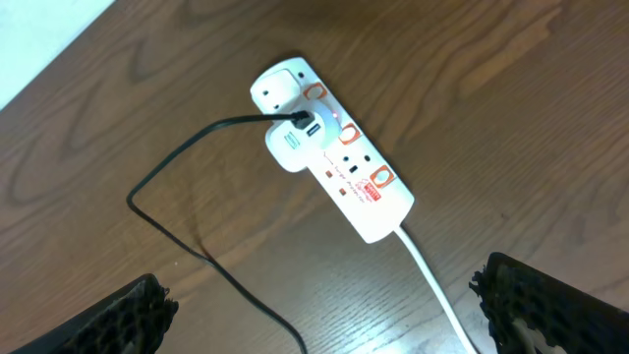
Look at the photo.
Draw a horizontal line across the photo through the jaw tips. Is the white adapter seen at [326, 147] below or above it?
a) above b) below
a)
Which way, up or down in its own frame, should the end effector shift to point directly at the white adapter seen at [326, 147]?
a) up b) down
b)
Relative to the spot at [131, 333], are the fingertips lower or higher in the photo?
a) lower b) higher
b)
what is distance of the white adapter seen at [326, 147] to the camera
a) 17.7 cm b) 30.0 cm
b)
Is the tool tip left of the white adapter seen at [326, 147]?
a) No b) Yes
b)
